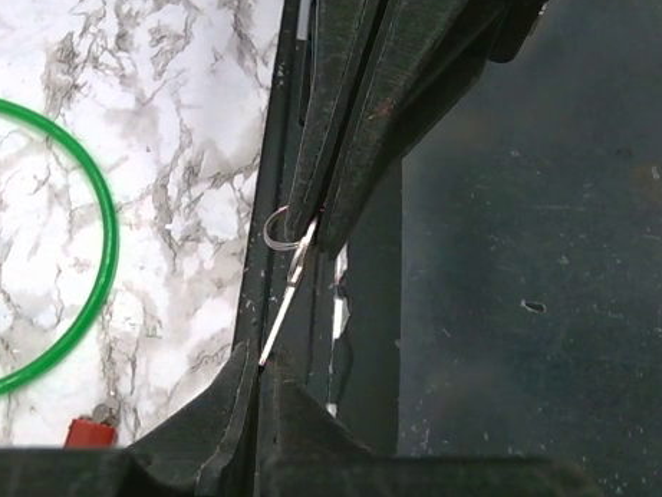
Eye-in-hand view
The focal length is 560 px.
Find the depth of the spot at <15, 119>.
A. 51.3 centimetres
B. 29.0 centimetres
A.
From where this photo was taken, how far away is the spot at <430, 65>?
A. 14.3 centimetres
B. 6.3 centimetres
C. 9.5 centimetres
A.
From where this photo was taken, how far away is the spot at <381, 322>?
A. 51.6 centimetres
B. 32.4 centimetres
A.
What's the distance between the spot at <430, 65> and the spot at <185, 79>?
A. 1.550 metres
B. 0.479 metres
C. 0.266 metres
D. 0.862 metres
B.
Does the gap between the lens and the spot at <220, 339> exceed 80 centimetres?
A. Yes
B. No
B.
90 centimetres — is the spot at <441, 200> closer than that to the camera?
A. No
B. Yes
B.
